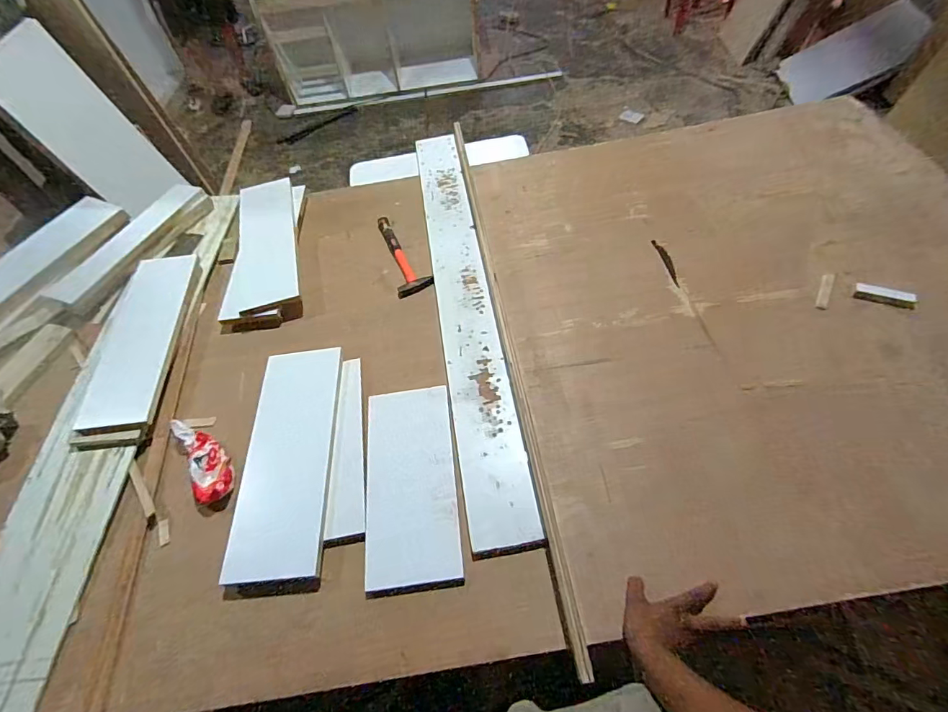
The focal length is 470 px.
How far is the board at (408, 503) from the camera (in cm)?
85.4
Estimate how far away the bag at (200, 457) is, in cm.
90.6
